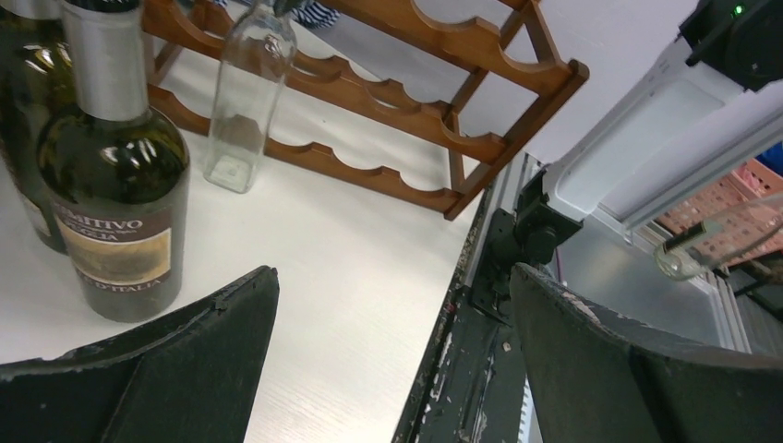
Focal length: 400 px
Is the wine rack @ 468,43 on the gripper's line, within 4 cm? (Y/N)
N.
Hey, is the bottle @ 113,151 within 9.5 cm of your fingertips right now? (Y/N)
N.
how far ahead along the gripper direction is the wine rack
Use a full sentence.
In the gripper's forward direction, the gap from the tips to the wine rack measures 30.2 cm.
